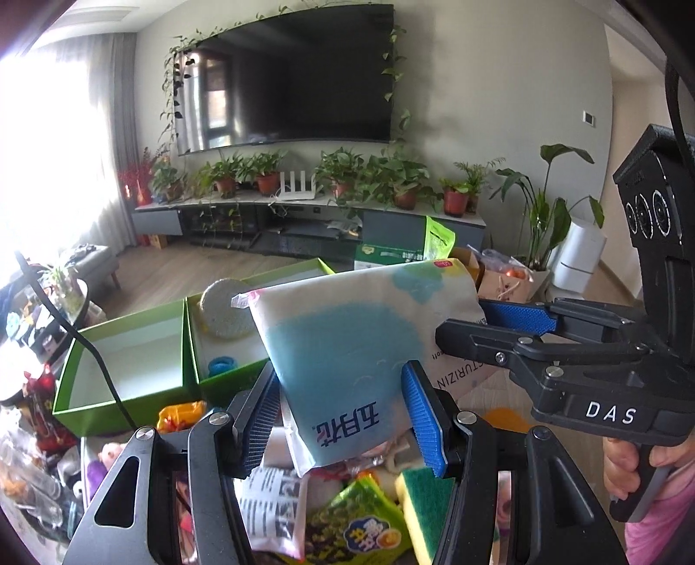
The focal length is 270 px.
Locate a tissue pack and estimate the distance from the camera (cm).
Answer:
(348,348), 11.3 cm

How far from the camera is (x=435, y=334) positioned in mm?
131

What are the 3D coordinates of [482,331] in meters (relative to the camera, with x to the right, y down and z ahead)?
(0.063, 0.016, 0.111)

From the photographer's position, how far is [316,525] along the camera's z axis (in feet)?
0.542

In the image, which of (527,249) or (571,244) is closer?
(571,244)

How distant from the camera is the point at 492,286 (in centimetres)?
125.1

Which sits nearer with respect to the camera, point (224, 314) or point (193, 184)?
point (224, 314)

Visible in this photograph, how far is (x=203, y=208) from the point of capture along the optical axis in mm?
1628

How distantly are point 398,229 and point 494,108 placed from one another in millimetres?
963

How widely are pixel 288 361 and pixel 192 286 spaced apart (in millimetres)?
1689

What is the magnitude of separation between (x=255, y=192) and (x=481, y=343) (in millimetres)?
1810

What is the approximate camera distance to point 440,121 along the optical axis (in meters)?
1.212

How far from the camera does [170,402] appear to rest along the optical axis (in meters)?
0.269

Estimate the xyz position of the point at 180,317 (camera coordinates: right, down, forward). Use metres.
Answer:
(-0.303, 0.037, 0.426)

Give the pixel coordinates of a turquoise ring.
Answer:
(222, 365)

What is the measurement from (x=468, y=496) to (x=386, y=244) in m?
1.480

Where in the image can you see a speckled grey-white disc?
(224, 311)

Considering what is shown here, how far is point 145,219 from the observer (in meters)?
1.768

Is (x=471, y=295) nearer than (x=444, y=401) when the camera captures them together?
No

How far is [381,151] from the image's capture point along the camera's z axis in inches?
54.55
